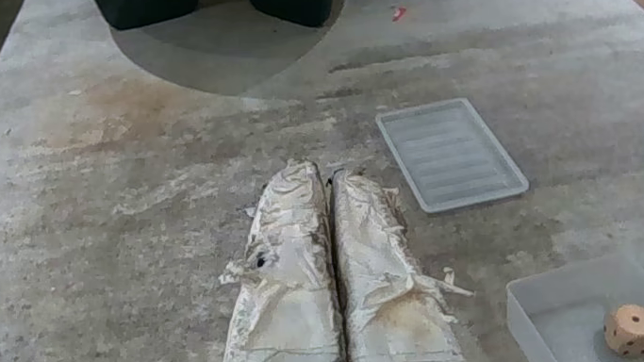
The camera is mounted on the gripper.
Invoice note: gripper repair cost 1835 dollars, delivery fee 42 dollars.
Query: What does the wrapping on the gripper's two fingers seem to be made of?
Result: It seems to be made of worn, peeling white tape.
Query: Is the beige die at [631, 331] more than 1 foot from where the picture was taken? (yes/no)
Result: Yes
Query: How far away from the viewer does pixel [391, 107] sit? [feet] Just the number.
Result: 4.0
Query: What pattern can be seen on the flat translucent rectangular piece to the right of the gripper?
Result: Parallel ridges
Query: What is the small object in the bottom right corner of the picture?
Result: A wooden die
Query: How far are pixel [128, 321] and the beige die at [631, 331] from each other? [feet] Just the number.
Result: 2.2
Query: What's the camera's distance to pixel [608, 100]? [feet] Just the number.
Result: 3.9
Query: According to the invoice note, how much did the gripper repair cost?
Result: 1835 dollars
